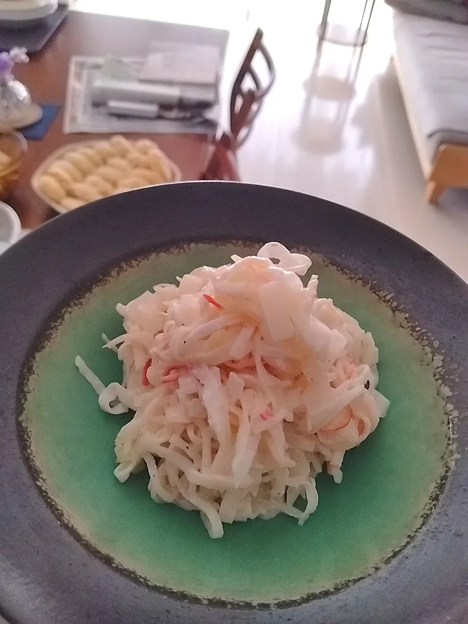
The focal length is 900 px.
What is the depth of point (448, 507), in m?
0.856
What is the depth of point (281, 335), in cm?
90.8
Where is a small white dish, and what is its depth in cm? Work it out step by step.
Position in the image: (73, 147)
Endpoints: (33, 173), (175, 163)
Apparent size = √((175 - 33)² + (173 - 163)²) = 142 px
Real size ≈ 19.0 cm
Distance from the camera = focal length × real size / apparent size = 900 × 19.0 / 142 = 120.4 cm
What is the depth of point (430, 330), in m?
0.969
